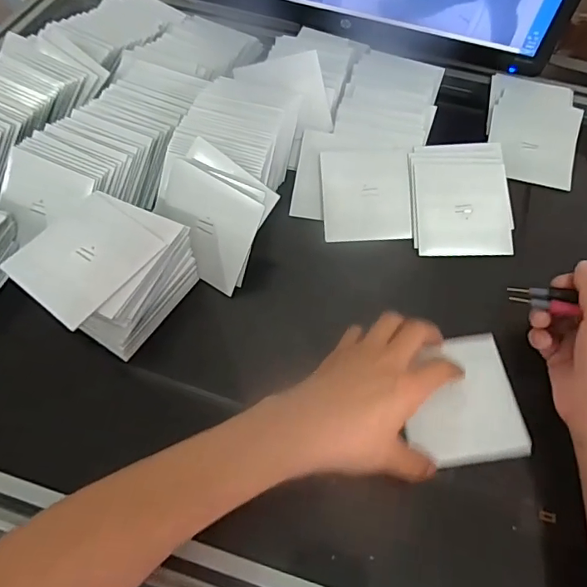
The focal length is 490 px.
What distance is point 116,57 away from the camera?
1.716 ft

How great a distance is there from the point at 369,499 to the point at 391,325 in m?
0.402

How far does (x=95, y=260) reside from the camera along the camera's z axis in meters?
0.382

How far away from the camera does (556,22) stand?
46.0 centimetres

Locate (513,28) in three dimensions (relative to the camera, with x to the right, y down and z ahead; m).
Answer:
(0.241, -0.290, 0.486)

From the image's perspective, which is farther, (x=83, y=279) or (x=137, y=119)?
(x=137, y=119)

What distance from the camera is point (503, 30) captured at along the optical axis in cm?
49.4

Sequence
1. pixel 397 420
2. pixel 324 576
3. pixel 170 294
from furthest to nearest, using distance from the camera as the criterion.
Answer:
pixel 324 576, pixel 170 294, pixel 397 420

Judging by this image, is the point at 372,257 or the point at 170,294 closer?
the point at 170,294

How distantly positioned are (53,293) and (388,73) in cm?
39.9

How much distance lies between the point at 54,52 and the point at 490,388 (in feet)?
1.794

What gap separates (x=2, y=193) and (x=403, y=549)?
0.621 meters

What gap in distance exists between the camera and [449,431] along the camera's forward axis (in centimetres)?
37.1

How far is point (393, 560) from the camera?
0.656 m

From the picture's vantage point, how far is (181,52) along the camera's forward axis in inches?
20.84

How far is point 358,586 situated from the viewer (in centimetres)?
65.1

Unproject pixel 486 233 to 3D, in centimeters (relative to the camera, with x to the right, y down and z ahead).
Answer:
(18.2, -5.7, 44.2)

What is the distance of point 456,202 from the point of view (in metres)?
0.448

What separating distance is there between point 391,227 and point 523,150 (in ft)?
0.580

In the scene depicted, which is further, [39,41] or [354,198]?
[39,41]

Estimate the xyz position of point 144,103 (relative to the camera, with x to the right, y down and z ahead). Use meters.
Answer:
(-0.147, -0.189, 0.475)

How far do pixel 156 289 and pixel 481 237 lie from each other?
29.3 centimetres

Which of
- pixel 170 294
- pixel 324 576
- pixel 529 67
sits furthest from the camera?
pixel 324 576
